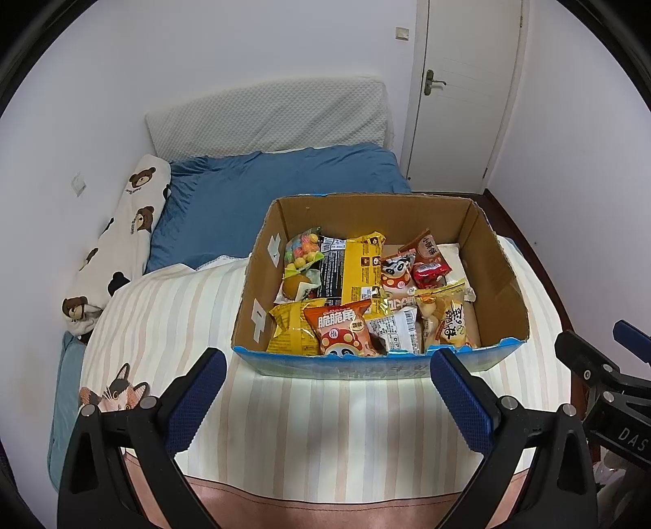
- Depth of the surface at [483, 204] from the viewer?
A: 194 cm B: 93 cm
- A
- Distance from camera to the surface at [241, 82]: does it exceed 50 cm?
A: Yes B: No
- A
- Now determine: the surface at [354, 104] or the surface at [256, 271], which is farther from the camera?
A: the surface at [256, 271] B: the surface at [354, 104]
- B
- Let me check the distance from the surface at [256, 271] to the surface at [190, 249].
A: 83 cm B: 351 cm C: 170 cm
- A
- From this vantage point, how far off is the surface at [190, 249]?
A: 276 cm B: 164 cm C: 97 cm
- C
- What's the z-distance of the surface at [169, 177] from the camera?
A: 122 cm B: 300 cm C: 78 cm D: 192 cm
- A
